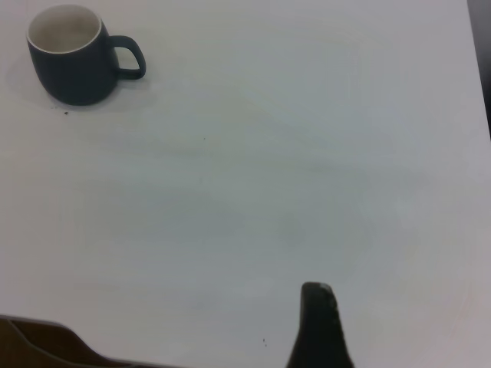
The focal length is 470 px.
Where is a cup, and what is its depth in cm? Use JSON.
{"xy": [75, 54], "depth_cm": 50.0}
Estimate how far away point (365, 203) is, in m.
0.525
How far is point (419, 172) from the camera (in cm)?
54.6
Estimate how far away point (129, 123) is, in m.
0.568
